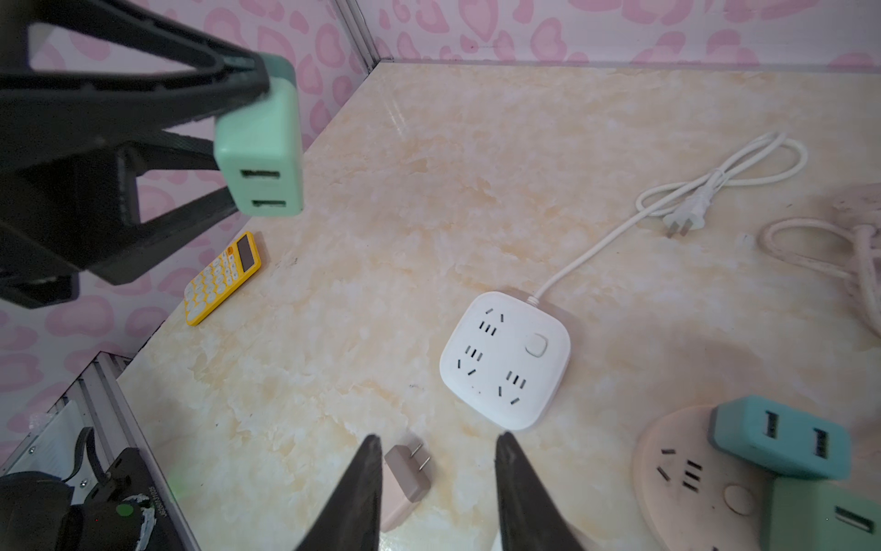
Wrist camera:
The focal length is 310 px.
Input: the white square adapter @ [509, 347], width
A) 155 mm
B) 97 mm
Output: B) 97 mm
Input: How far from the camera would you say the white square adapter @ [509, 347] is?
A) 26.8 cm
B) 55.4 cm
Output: A) 26.8 cm
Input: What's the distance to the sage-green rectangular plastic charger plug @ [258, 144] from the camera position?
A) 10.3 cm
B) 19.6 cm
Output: A) 10.3 cm
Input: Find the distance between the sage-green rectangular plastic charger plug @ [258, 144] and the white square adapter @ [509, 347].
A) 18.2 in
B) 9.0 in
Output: B) 9.0 in
